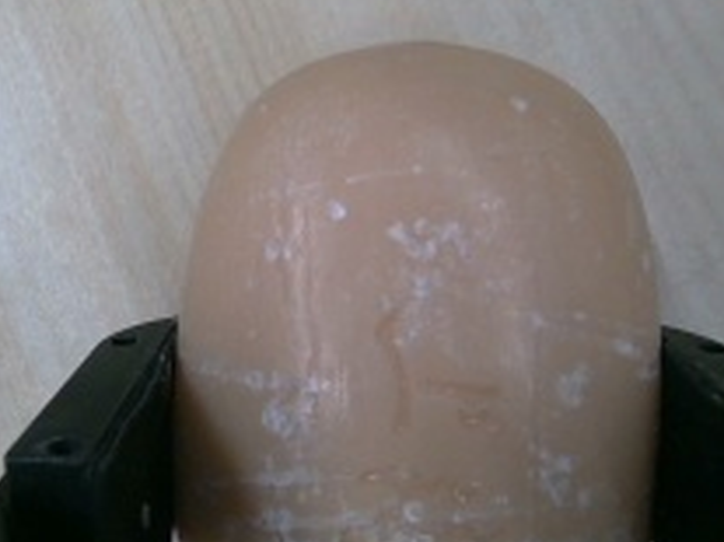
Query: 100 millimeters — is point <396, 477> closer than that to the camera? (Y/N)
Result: Y.
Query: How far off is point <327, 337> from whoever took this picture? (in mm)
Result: Approximately 68 millimeters.
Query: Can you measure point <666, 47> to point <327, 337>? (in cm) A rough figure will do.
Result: Approximately 8 centimeters.
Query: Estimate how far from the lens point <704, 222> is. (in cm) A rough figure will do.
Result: Approximately 12 centimeters.
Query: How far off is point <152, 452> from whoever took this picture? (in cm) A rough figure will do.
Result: Approximately 7 centimeters.
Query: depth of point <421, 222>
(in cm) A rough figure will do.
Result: Approximately 7 centimeters.
